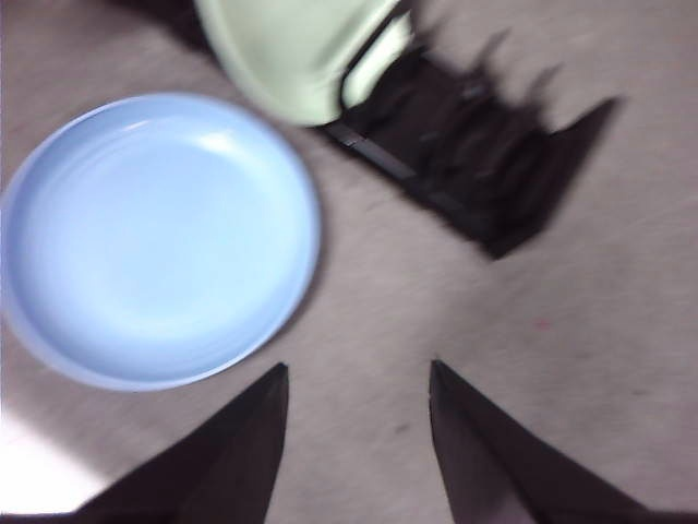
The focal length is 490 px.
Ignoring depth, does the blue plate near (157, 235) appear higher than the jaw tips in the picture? Yes.
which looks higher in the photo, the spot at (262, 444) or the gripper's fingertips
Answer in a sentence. In the photo, the gripper's fingertips appear higher than the spot at (262, 444).
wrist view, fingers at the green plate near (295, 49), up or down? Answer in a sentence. To line up on the green plate near (295, 49), the camera view shows the gripper should go up.
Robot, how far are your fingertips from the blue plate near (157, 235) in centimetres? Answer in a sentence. The separation between the fingertips and the blue plate near (157, 235) measures 26.9 cm.
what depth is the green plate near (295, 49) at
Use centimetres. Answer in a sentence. The green plate near (295, 49) sits 35.2 cm from the camera.
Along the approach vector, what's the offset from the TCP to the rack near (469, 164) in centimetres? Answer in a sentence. The fingertips would come level with the rack after a forward move of 28.6 cm.
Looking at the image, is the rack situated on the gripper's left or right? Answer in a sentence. The lateral correction needed for the rack is to the right.
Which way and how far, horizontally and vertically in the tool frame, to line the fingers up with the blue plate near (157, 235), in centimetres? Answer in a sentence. The sideways and vertical offset from the gripper's axis to the blue plate near (157, 235) is 14.1 cm left and 3.7 cm down.
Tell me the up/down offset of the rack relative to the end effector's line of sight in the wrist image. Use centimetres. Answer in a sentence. In the end effector's frame, the rack's up/down displacement from the approach line is 0.2 cm up.
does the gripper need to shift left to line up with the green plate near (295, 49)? Yes
